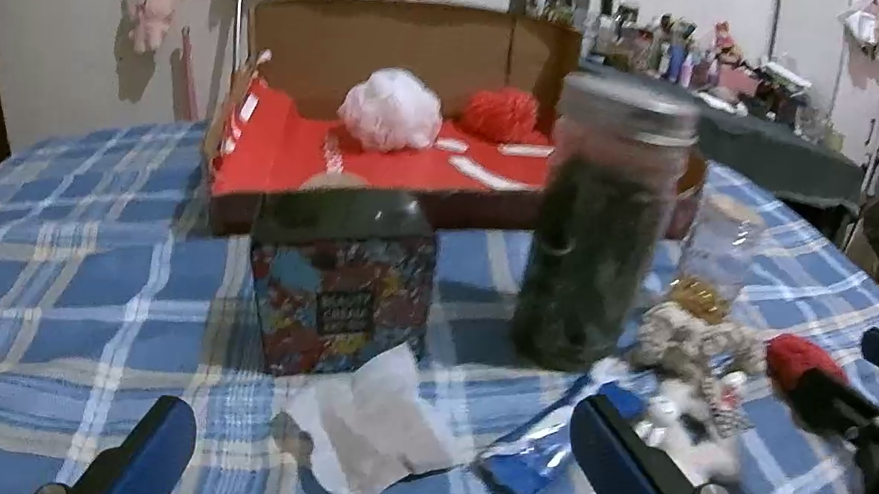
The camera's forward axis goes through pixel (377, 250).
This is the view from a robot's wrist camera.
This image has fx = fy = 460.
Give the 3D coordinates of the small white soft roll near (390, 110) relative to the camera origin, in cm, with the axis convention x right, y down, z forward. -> (0.7, -13.7, 37.6)
